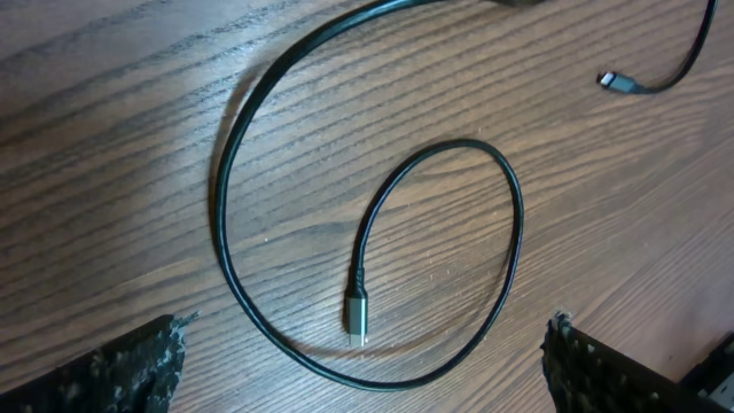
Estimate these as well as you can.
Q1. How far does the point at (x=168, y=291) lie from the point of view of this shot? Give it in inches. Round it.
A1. 6 in

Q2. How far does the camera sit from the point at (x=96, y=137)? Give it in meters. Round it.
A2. 0.14 m

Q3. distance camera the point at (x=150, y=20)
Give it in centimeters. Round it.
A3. 14 cm

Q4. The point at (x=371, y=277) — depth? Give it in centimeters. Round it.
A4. 21 cm

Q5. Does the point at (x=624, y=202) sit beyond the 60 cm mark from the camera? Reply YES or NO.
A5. NO

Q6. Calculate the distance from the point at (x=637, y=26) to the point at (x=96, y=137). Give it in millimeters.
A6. 334 mm

